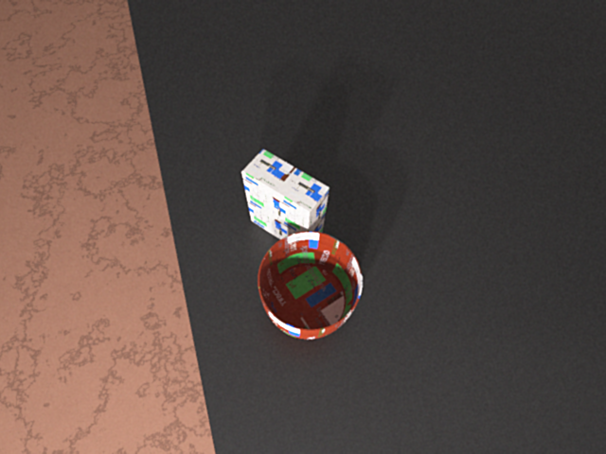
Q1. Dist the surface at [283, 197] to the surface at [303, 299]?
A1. 17 cm.

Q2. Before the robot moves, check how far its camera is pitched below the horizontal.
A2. 63°.

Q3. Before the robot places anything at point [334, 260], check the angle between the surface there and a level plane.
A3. 83°.

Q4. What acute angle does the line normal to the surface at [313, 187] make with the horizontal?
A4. 90°.

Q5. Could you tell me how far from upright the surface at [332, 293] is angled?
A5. 90°.

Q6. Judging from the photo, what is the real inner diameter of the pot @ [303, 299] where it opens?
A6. 13 cm.

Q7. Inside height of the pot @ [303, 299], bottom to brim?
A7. 9 cm.

